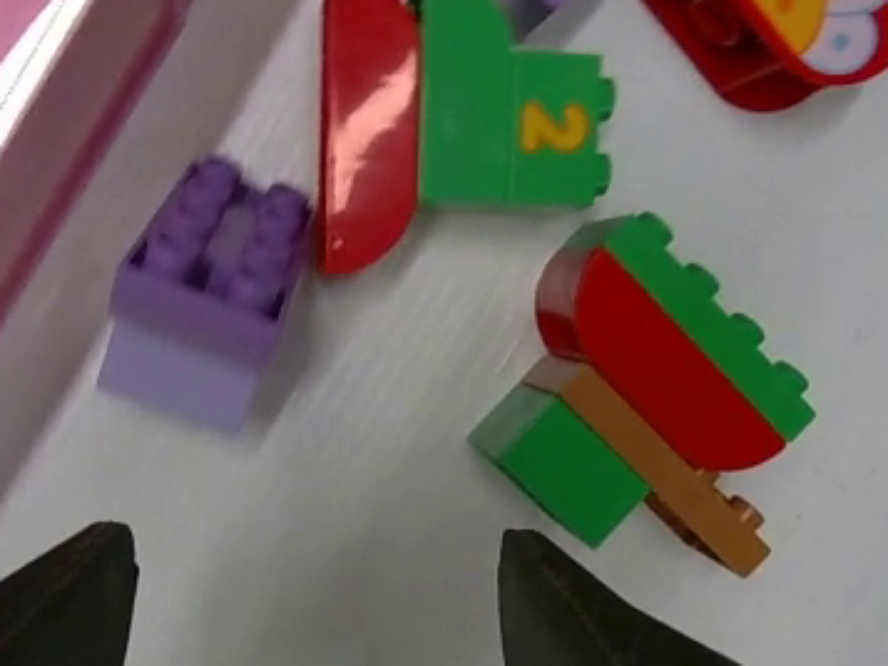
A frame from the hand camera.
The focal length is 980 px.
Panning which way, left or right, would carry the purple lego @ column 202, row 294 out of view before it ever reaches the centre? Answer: right
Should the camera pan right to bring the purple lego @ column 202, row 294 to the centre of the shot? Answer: no
